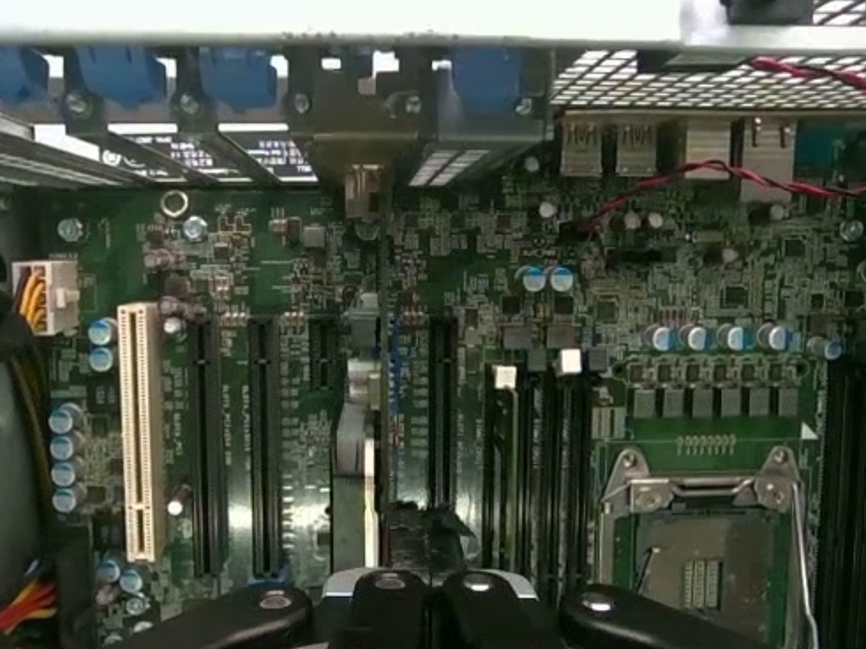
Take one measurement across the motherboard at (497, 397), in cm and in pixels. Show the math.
Actual size ≈ 27.5 cm
Edge pixels: (52, 391), (826, 403)
Size in the image = sqrt((826 - 52)^2 + (403 - 391)^2) = 774 px
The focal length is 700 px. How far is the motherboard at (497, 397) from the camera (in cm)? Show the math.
Depth = focal length * actual size / size in the image = 700 * 27.5 / 774 = 24.9 cm
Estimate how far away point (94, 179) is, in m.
0.205
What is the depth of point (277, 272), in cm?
23.8
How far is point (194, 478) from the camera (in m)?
0.242
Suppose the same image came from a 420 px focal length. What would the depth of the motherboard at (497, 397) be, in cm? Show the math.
Depth = focal length * actual size / size in the image = 420 * 27.5 / 774 = 14.9 cm
